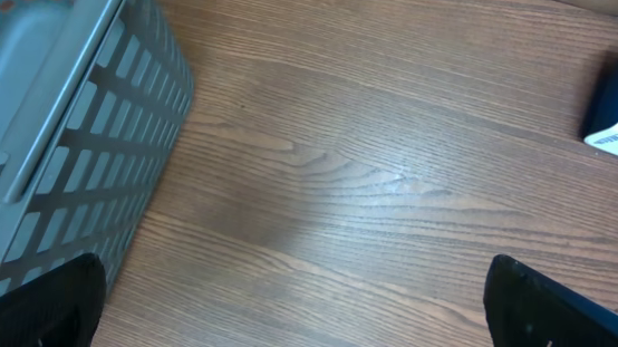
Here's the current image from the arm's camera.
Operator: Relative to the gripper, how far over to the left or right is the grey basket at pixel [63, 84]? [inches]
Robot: About 3.7 inches left, I think.
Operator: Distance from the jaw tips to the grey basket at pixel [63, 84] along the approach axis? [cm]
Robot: Roughly 7.7 centimetres.
